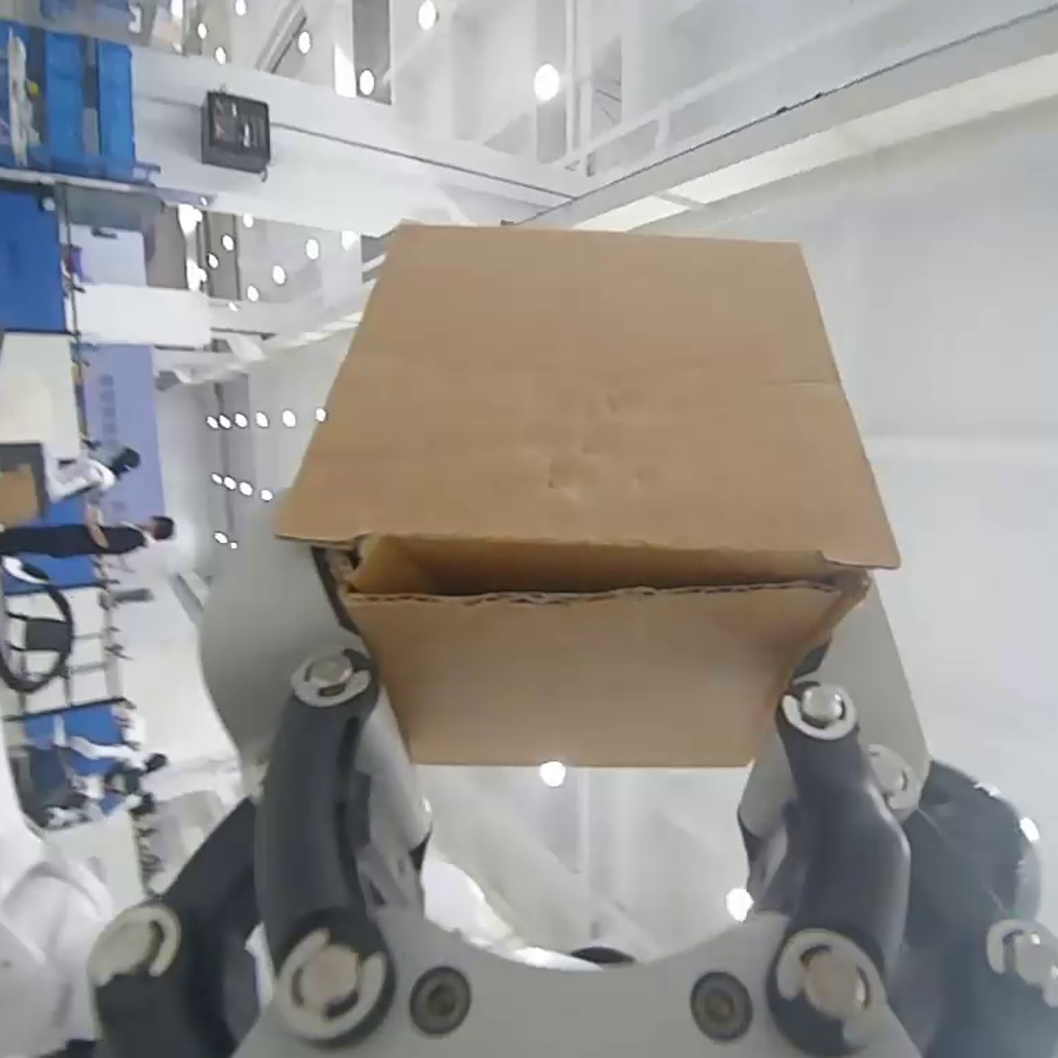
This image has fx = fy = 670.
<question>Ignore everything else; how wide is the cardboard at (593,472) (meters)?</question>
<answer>0.083 m</answer>
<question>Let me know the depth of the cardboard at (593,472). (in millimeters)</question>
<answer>94 mm</answer>
